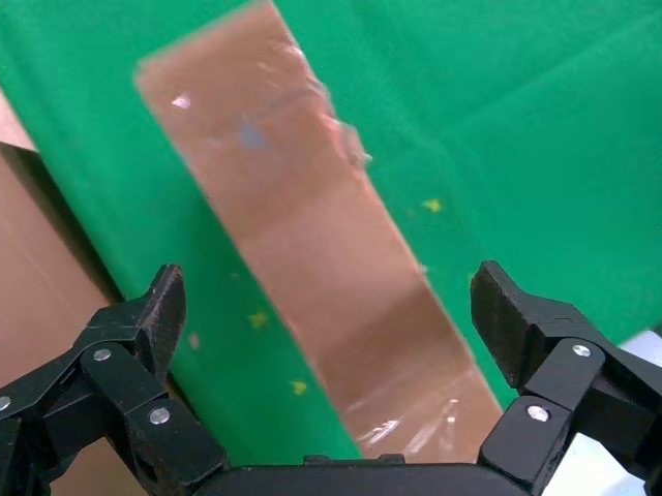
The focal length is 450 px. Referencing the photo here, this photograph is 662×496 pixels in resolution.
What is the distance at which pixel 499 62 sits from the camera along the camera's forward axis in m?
0.390

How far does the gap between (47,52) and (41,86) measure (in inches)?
0.99

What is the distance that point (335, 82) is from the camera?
0.365m

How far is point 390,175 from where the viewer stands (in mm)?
384

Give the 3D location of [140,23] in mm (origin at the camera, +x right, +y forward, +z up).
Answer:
(-143, 328, 169)

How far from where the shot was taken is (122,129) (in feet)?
1.097

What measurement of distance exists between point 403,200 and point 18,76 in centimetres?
31.4

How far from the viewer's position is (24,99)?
1.047ft

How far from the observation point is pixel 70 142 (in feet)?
1.078

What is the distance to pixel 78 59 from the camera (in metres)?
0.323

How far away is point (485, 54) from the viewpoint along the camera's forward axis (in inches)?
15.22

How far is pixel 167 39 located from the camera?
33.3cm

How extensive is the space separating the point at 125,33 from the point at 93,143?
8.5cm

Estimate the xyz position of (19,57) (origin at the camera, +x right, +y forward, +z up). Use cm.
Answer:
(-23.0, 31.4, 14.1)

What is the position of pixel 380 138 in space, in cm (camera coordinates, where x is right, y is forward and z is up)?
(4.0, 37.9, 9.1)
